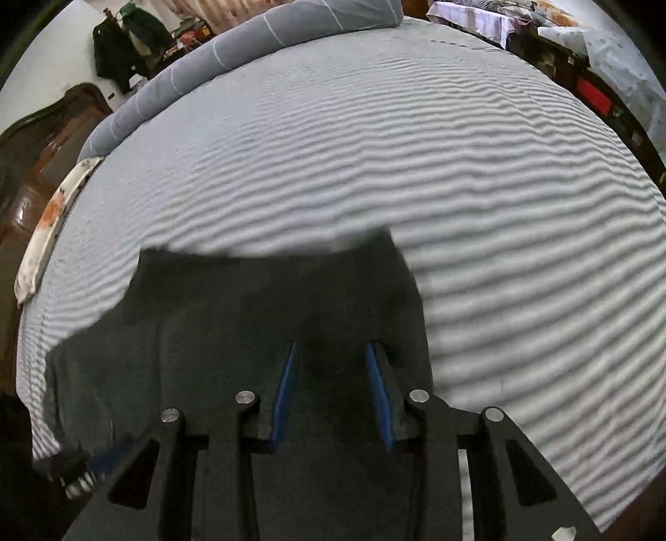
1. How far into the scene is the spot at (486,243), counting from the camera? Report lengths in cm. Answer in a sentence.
From the viewpoint of this photo, the spot at (486,243) is 14.1 centimeters away.
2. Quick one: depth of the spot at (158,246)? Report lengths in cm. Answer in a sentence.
The spot at (158,246) has a depth from the camera of 22.3 centimeters.
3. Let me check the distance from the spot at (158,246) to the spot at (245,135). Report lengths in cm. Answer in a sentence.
The direct distance between the spot at (158,246) and the spot at (245,135) works out to 17.2 centimeters.
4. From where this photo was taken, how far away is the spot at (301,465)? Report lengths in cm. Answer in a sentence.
The spot at (301,465) has a depth from the camera of 11.3 centimeters.
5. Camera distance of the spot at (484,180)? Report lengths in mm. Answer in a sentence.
Along the camera's viewing axis, the spot at (484,180) is 160 millimeters out.
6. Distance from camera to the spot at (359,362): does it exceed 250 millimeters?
no
